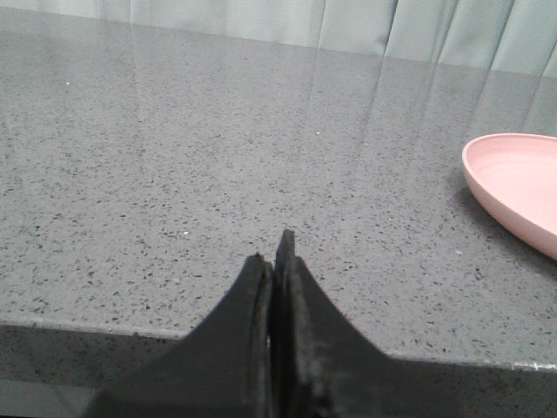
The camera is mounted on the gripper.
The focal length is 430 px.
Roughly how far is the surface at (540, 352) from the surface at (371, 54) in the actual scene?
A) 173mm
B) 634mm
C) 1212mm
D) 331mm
B)
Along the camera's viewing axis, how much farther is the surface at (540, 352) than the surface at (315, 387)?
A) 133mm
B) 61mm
A)
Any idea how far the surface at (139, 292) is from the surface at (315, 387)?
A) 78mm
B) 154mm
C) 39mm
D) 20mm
B)
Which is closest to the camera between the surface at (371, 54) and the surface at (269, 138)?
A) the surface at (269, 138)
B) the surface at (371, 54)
A)
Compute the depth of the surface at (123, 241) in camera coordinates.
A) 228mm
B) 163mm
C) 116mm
A)
